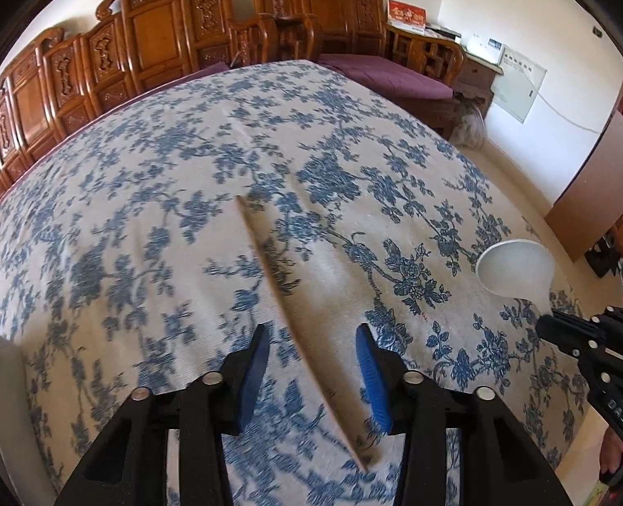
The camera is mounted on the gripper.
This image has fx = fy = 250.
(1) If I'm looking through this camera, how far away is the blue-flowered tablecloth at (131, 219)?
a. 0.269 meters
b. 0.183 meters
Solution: b
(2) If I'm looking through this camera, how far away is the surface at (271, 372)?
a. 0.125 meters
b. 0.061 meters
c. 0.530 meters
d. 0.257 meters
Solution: a
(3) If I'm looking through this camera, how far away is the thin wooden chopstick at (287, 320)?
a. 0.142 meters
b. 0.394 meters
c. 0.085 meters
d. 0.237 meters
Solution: a
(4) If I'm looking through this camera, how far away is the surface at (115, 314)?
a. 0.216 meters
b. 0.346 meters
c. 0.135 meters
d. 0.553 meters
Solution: c
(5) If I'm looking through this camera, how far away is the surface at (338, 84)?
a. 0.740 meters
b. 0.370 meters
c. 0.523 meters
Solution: b
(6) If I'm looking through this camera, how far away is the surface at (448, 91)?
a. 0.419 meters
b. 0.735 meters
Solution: b
